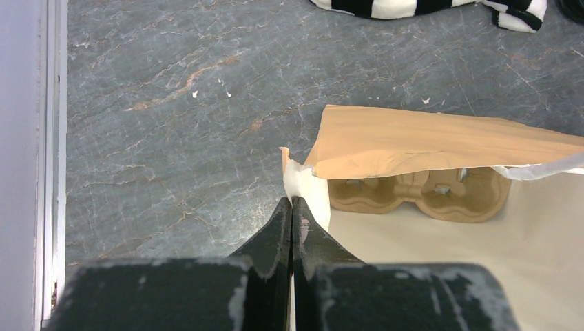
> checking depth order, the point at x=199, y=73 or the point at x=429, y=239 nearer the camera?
the point at x=429, y=239
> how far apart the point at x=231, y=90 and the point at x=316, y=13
approximately 16.2 cm
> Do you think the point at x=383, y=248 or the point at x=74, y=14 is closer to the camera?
the point at x=383, y=248
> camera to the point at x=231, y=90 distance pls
approximately 40.9 cm
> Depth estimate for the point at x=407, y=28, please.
approximately 41.0 cm
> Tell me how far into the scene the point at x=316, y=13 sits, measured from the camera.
approximately 41.6 cm
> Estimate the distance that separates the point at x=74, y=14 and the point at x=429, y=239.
approximately 56.7 cm
